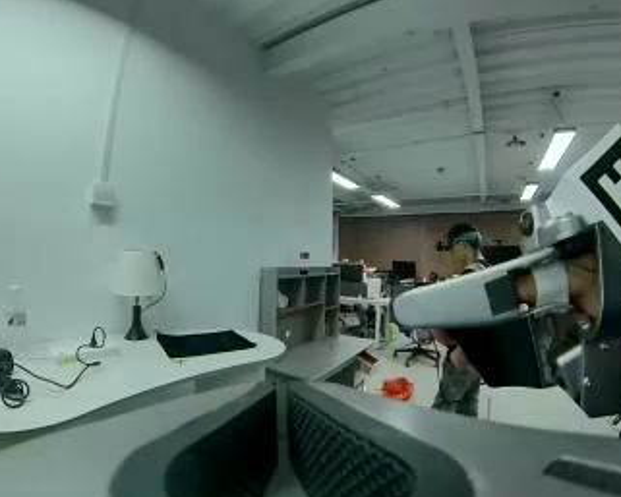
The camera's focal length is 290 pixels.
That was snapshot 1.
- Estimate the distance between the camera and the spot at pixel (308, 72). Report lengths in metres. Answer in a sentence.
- From the viewpoint of this photo, the spot at pixel (308, 72) is 2.19 metres away.
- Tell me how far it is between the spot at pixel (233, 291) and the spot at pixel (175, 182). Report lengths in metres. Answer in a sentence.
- The distance from the spot at pixel (233, 291) to the spot at pixel (175, 182) is 0.70 metres.
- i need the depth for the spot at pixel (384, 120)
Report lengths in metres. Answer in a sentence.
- The depth of the spot at pixel (384, 120) is 2.99 metres.
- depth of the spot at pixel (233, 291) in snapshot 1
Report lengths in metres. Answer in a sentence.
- The distance between the camera and the spot at pixel (233, 291) in snapshot 1 comes out to 1.65 metres.
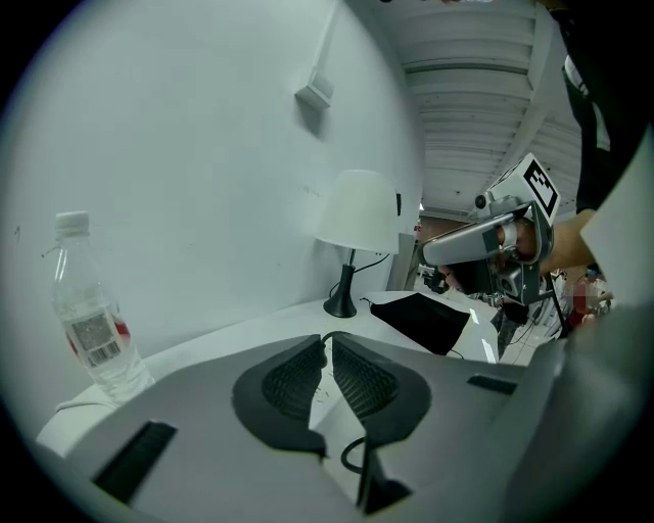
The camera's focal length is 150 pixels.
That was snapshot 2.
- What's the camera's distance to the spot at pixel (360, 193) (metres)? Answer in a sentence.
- Measured from the camera, the spot at pixel (360, 193) is 0.30 metres away.
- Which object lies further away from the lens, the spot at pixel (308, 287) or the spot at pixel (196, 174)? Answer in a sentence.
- Between the spot at pixel (196, 174) and the spot at pixel (308, 287), the one that lies farther from the camera is the spot at pixel (308, 287).
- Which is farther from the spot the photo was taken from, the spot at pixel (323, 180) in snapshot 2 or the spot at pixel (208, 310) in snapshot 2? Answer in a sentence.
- Measured from the camera, the farther of the spot at pixel (323, 180) in snapshot 2 and the spot at pixel (208, 310) in snapshot 2 is the spot at pixel (323, 180) in snapshot 2.
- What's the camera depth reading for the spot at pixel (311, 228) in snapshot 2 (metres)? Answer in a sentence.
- The depth of the spot at pixel (311, 228) in snapshot 2 is 0.41 metres.
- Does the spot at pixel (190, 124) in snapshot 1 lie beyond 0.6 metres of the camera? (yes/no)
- Yes
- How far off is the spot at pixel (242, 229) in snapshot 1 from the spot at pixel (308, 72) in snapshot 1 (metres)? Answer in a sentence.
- The spot at pixel (308, 72) in snapshot 1 and the spot at pixel (242, 229) in snapshot 1 sit about 1.48 metres from each other.
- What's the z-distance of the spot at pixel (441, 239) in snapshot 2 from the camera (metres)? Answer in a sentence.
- From where the picture was taken, the spot at pixel (441, 239) in snapshot 2 is about 0.13 metres away.
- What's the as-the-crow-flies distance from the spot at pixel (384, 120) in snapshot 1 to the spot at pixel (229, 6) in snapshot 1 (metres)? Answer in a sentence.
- The direct distance between the spot at pixel (384, 120) in snapshot 1 and the spot at pixel (229, 6) in snapshot 1 works out to 2.02 metres.
